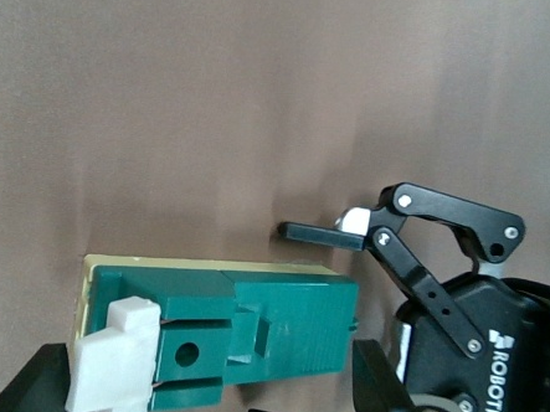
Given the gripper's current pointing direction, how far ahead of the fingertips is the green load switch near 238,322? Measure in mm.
28 millimeters
